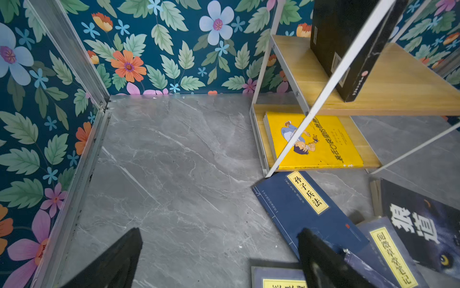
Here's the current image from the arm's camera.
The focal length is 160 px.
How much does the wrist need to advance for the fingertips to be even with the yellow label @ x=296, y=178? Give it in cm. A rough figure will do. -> 24 centimetres in the pointing direction.
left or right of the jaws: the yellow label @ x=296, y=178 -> It's right for the yellow label @ x=296, y=178.
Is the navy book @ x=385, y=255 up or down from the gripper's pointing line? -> It's down in the gripper's frame.
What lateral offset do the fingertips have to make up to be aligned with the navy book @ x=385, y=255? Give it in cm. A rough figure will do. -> That's 32 centimetres right.
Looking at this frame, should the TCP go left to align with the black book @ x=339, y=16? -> no
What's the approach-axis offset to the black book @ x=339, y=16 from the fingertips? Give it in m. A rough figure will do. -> 0.18 metres along the approach axis.
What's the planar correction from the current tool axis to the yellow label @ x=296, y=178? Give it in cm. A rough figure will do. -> Go 17 centimetres right and 15 centimetres down.
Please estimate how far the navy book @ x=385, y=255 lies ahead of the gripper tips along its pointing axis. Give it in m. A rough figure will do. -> Something like 0.12 metres.
